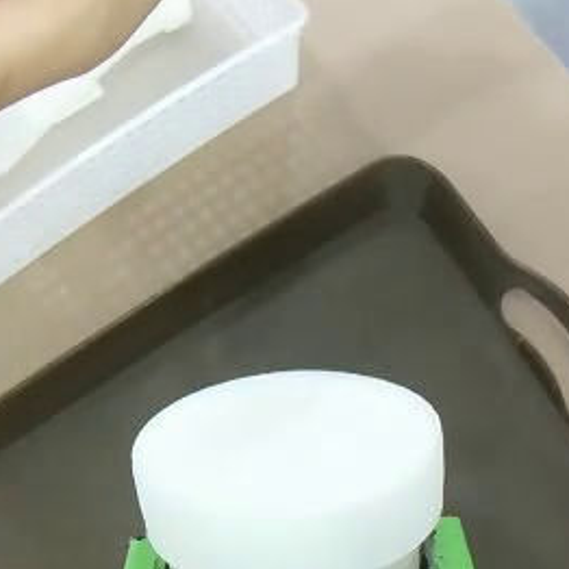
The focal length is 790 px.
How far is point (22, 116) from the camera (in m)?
0.417
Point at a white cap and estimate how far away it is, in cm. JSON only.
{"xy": [279, 478], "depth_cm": 11.9}
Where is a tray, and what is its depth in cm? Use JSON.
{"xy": [5, 526], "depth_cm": 43.1}
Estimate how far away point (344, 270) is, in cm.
43.9
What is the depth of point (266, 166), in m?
0.460
